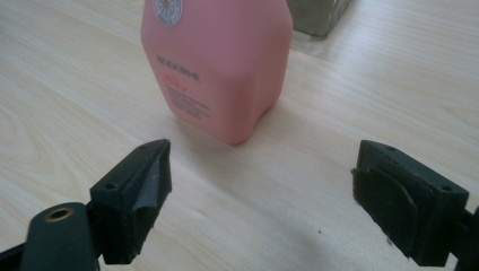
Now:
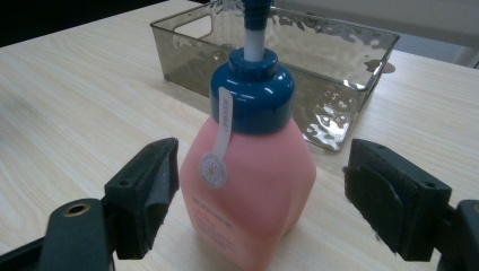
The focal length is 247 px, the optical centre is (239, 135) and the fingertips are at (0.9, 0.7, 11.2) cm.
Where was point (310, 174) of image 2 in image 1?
[284, 21]
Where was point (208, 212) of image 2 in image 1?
[175, 71]
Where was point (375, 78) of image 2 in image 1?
out of view
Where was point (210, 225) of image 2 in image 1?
[181, 91]
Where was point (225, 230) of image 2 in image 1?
[195, 88]
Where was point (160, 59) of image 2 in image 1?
out of view
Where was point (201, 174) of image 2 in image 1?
[157, 12]
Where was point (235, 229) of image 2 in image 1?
[203, 79]
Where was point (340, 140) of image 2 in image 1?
[326, 23]
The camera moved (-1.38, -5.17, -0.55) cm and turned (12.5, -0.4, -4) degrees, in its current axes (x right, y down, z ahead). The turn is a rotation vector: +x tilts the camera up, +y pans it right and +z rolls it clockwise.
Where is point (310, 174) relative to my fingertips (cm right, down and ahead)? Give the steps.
Same point in image 1: (284, 21)
Lens distortion: small
Corrected for the turn = (284, 21) rotated by (-12.5, 0.4, 4) degrees = (288, 84)
Shift in y = 84 - 174 = -90 px
Pixels from centre = 84 - 135 = -51 px
Depth = (focal length * move down - pixels from centre * move ahead) / shift = (247 * (-5.17) - (-51) * (-0.55)) / (-90) = (-1276.99 - 28.05) / (-90) = -1305.04 / (-90) = 14.5 cm
Right of the camera = (x - centre x) * depth / focal length = (310 - 239) * 14.5 / 247 = 4.2 cm
Down from the camera = (y - centre y) * depth / focal length = (174 - 135) * 14.5 / 247 = 2.3 cm
From the fingertips = (right, down, depth) - fingertips = (4.2, 2.3, 14.5) - (0.9, 0.7, 11.2) = (3.3, 1.6, 3.3) cm
Between the fingers? no
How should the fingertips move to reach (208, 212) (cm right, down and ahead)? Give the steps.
Same point in image 1: (175, 71)
Lens distortion: small
Corrected for the turn = (175, 71) rotated by (-12.5, 0.4, 4) degrees = (182, 122)
Shift in y = 122 - 212 = -90 px
Pixels from centre = 122 - 135 = -13 px
Depth = (focal length * move down - pixels from centre * move ahead) / shift = (247 * (-5.17) - (-13) * (-0.55)) / (-90) = (-1276.99 - 7.15) / (-90) = -1284.14 / (-90) = 14.3 cm
Right of the camera = (x - centre x) * depth / focal length = (208 - 239) * 14.3 / 247 = -1.8 cm
Down from the camera = (y - centre y) * depth / focal length = (212 - 135) * 14.3 / 247 = 4.5 cm
From the fingertips = (right, down, depth) - fingertips = (-1.8, 4.5, 14.3) - (0.9, 0.7, 11.2) = (-2.7, 3.8, 3.1) cm
Between the fingers? no
